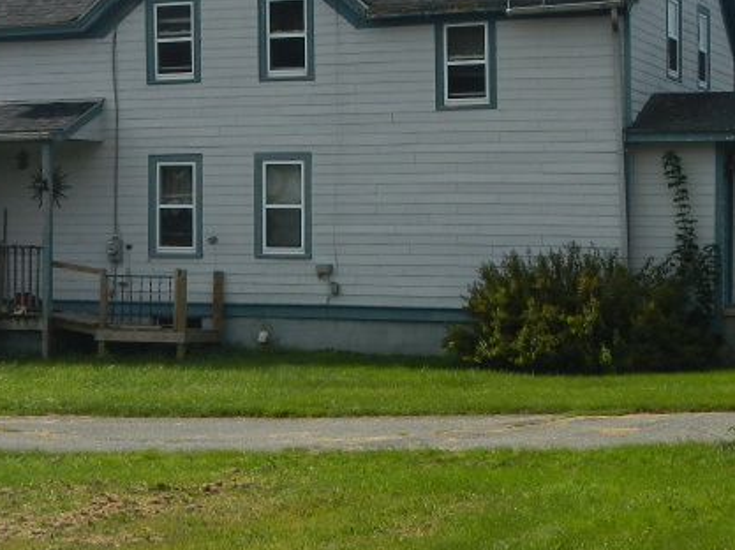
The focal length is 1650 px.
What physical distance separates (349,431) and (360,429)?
19 cm

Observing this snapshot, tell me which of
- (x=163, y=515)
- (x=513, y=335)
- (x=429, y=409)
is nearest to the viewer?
(x=163, y=515)

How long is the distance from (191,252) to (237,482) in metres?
14.1

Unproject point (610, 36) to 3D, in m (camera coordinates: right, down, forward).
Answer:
(3.65, -3.59, 24.60)

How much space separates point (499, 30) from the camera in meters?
25.2

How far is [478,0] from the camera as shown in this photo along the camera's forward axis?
25.1 m

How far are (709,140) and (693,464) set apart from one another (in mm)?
11116

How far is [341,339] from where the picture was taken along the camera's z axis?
2640 centimetres

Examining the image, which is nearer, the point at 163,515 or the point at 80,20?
the point at 163,515

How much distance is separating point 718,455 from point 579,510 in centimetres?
312

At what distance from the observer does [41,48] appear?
28406mm

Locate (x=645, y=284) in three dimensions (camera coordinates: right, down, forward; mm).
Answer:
(4058, 137, 24008)

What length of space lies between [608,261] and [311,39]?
6.14 meters

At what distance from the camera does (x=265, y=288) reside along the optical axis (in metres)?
26.8

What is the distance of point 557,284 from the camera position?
2389 cm

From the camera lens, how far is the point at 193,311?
1060 inches

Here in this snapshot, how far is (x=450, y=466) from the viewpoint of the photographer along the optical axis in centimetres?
1407

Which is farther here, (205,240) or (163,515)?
(205,240)

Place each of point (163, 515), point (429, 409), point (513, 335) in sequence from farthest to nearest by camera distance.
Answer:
point (513, 335), point (429, 409), point (163, 515)

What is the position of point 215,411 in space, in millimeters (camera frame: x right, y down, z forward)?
(-1815, 1631, 19804)

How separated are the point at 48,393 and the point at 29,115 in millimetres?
7185

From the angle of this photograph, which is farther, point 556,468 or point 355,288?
point 355,288

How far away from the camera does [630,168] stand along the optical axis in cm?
2477
